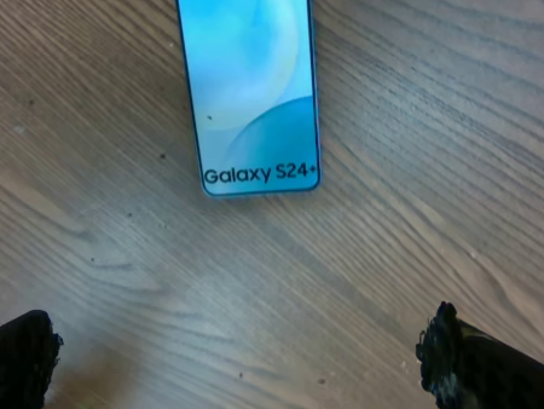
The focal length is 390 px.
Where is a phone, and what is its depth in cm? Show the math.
Location: (243, 13)
Edges: (188, 87), (315, 79)
Apparent span = √((315 - 188)² + (87 - 79)²) = 127 px
True span ≈ 7.4 cm
Distance = focal length · true span / apparent span = 390 · 7.4 / 127 = 22.7 cm
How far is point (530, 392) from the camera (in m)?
0.07
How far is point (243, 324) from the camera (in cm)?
29.2
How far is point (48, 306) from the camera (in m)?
0.31
